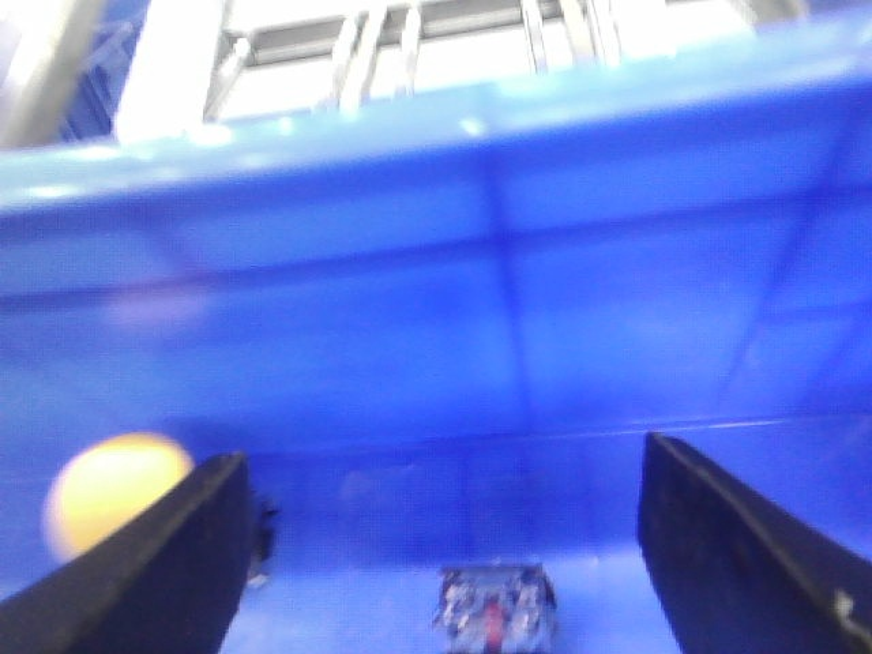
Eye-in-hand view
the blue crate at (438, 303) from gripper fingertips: 6.5 cm
